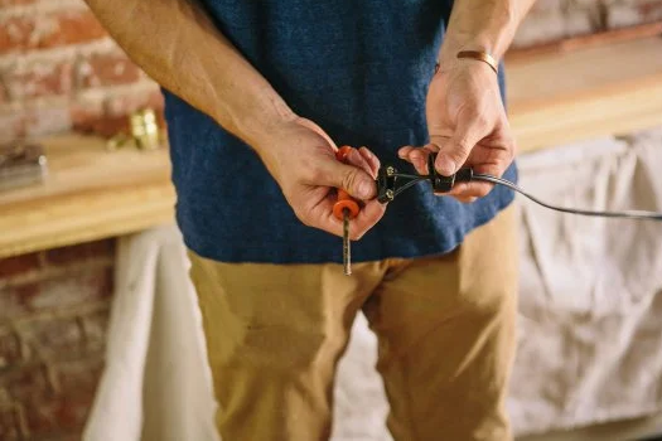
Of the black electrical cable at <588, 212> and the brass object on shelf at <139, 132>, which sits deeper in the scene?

the brass object on shelf

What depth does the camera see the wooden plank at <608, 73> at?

2.08 m

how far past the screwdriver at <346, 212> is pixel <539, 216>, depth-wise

0.60 m

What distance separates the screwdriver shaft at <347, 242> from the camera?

1.41 m

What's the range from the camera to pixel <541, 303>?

2.01 m

